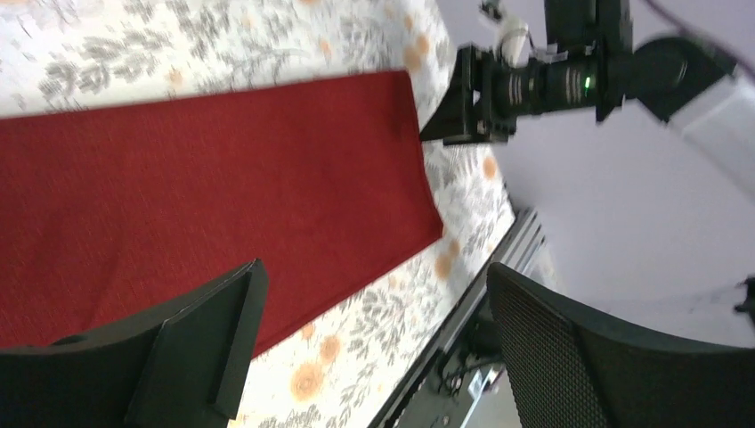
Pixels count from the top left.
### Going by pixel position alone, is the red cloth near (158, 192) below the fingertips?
No.

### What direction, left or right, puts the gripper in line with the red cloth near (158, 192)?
My answer: left.

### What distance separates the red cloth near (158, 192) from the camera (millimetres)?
About 314 millimetres.

